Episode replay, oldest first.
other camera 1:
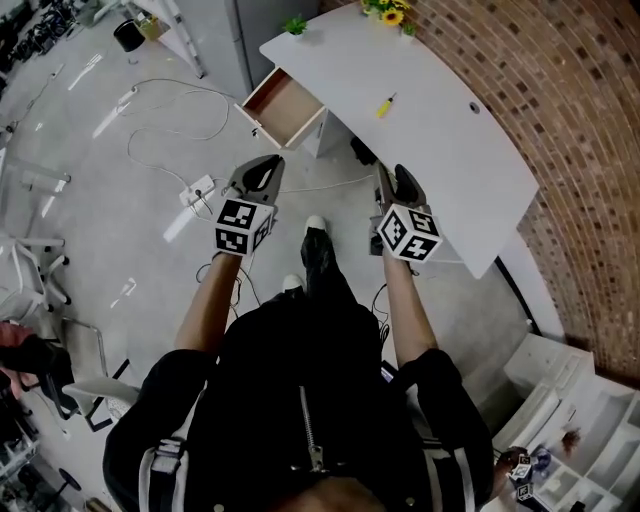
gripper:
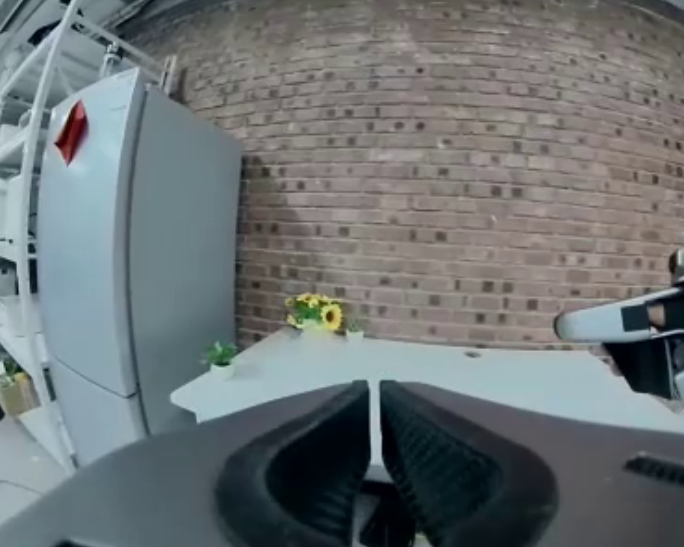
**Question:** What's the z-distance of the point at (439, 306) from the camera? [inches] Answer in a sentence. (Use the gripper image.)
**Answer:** I'd estimate 38.4 in.

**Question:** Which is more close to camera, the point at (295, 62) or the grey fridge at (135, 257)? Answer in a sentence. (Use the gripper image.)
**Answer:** The grey fridge at (135, 257) is closer.

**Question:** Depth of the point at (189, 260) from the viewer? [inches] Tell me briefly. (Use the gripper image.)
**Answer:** Close to 33.0 in.

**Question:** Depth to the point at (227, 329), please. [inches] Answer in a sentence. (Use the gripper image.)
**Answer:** I'd estimate 42.1 in.

